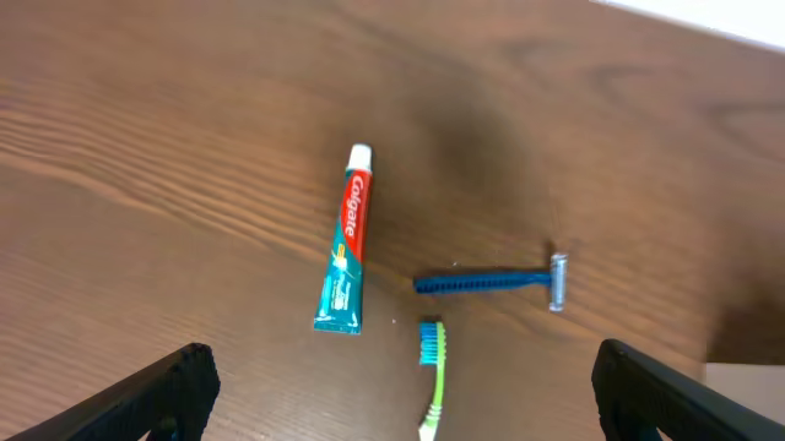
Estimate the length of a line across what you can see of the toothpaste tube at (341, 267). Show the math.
Physical size ≈ 13.2 cm
Edge pixels: (337, 331), (348, 160)
Size in pixels = sqrt((348 - 337)^2 + (331 - 160)^2) = 171 px
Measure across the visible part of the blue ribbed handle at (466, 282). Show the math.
Physical size ≈ 10.6 cm
Edge pixels: (415, 286), (551, 277)
Size in pixels = sqrt((551 - 415)^2 + (286 - 277)^2) = 136 px
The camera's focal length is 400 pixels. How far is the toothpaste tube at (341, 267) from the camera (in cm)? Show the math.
Depth = focal length * physical size / size in pixels = 400 * 13.2 / 171 = 30.9 cm
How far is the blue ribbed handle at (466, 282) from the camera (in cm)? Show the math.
Depth = focal length * physical size / size in pixels = 400 * 10.6 / 136 = 31.2 cm
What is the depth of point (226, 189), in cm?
32.8
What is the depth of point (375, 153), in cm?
34.4
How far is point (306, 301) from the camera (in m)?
0.30
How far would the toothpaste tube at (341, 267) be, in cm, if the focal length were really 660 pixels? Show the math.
Depth = focal length * physical size / size in pixels = 660 * 13.2 / 171 = 50.9 cm
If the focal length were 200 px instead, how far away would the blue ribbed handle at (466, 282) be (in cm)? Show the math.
Depth = focal length * physical size / size in pixels = 200 * 10.6 / 136 = 15.6 cm
